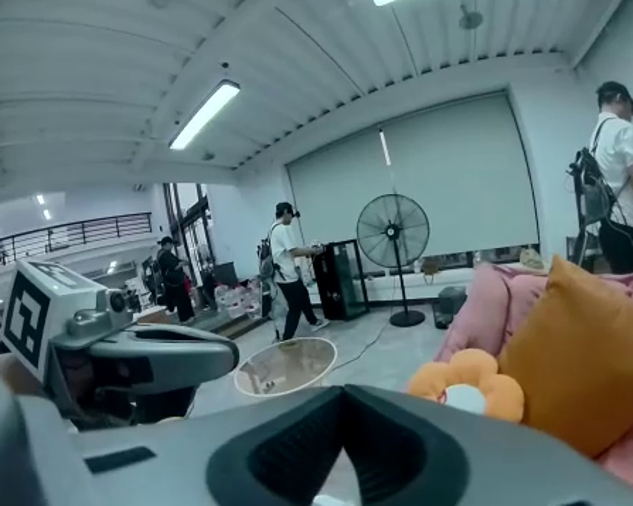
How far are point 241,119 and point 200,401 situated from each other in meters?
3.193

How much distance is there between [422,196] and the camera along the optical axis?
252.4cm

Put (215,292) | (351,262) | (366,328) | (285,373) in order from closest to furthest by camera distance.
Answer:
(285,373), (366,328), (351,262), (215,292)

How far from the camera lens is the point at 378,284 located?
283.7 cm

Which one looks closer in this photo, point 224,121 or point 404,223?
point 404,223

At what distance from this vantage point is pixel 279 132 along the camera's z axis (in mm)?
3120

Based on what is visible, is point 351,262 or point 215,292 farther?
point 215,292

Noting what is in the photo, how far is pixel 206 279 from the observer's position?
392.4 centimetres

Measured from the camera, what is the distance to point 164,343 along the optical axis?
12.6cm

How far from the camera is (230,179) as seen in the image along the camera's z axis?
3.868 m

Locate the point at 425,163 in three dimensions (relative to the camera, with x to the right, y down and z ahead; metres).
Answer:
(1.369, -1.186, 2.453)

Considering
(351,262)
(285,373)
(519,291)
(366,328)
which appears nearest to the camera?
(519,291)

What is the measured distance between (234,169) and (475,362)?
4.452 metres

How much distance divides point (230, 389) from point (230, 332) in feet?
4.748

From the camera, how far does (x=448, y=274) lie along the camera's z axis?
2.327 metres

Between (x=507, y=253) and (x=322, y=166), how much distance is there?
2.900 m

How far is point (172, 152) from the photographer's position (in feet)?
8.815

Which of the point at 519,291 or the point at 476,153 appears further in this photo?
the point at 476,153

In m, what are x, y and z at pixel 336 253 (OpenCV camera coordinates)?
(0.247, -0.003, 2.663)

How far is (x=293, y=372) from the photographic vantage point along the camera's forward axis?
47.10 inches

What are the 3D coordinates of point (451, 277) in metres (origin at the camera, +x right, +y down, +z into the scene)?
(1.644, 0.268, 2.280)

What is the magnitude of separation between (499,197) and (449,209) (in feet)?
2.071

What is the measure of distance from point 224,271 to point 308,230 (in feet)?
5.711
